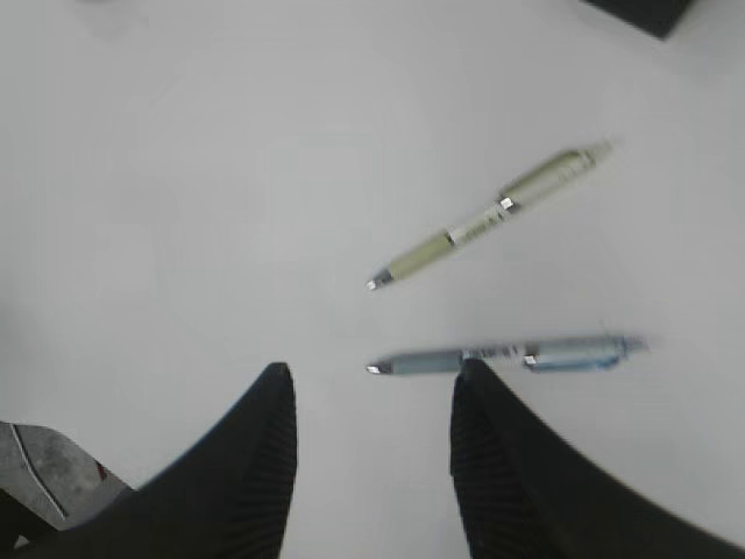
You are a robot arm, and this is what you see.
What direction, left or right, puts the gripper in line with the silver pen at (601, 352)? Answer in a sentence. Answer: In the photo, the silver pen at (601, 352) is found to the right of the gripper.
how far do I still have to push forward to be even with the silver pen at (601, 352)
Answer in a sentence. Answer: The along-axis distance from the fingertips to the silver pen at (601, 352) works out to 15 cm.
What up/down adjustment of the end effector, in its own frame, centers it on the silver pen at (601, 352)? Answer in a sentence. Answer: In the gripper's frame, the vertical correction needed to align with the silver pen at (601, 352) is 10 cm down.
